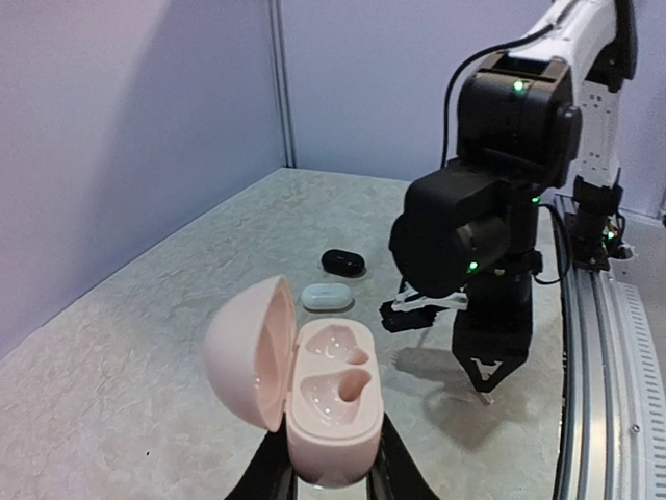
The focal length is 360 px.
What is the longest dimension of the black closed case, in inches? Leave out the unit. 2.6
From the camera, how far is the pink charging case, in inches? Leave out the unit. 2.8
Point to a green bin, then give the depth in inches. no green bin in view
